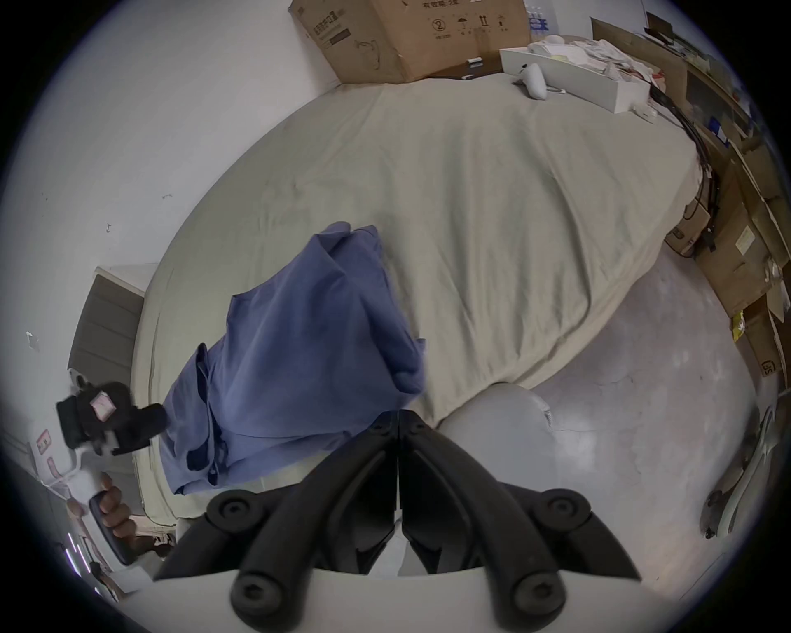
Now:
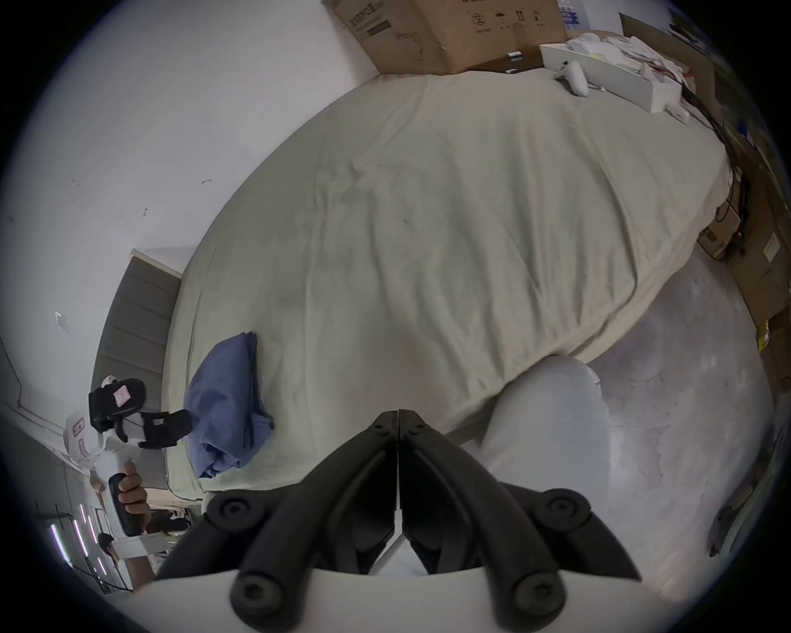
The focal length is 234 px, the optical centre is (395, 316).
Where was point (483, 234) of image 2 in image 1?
[414, 258]
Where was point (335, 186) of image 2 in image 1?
[277, 206]
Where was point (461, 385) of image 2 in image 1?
hidden
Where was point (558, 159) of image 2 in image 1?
[505, 167]
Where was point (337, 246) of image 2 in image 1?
[273, 272]
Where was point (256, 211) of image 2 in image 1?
[209, 230]
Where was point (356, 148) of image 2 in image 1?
[302, 163]
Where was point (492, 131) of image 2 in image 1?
[436, 140]
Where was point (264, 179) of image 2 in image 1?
[219, 195]
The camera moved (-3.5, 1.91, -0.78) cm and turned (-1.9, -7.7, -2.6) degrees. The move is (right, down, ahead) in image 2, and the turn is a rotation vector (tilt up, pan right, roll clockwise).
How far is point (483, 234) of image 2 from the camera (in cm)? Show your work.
Match in image 1: (414, 258)
Lens distortion: too large to triangulate
Estimated depth ≈ 18.6 cm
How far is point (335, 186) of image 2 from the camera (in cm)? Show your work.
Match in image 1: (277, 206)
Lens distortion: too large to triangulate
Estimated depth ≈ 32.8 cm
